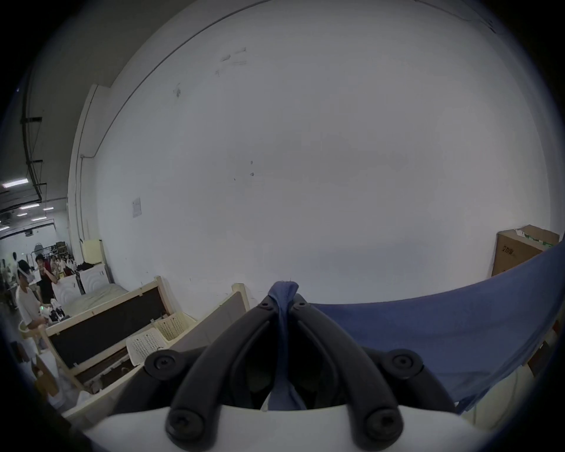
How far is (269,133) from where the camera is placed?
2.324 feet

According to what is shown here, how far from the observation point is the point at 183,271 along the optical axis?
1.043 m

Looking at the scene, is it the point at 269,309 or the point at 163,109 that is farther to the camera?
the point at 163,109

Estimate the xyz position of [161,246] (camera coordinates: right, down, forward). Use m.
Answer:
(-0.961, 0.156, 1.100)

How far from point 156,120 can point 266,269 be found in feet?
5.005

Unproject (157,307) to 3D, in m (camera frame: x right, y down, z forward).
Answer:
(-1.050, 0.680, 1.037)

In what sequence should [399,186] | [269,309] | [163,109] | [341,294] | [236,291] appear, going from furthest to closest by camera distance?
1. [163,109]
2. [236,291]
3. [341,294]
4. [399,186]
5. [269,309]

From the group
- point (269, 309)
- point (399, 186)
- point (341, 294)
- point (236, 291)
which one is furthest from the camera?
point (236, 291)

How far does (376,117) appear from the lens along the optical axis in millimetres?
549

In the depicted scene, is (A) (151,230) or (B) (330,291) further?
(A) (151,230)

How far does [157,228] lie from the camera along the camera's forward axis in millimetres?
1087

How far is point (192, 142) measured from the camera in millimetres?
864

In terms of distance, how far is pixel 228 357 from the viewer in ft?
0.160

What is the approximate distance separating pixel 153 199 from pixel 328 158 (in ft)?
4.200

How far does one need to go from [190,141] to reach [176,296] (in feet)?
3.902

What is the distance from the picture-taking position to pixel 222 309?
0.681m

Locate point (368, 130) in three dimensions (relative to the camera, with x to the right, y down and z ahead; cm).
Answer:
(36.4, -40.8, 57.4)

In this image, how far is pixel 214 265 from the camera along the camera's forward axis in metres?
0.929

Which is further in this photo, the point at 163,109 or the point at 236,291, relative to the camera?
the point at 163,109

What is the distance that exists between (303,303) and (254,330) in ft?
0.117

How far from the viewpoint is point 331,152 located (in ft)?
2.105

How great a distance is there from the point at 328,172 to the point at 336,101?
1.143 feet

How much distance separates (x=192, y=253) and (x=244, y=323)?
107.8 centimetres
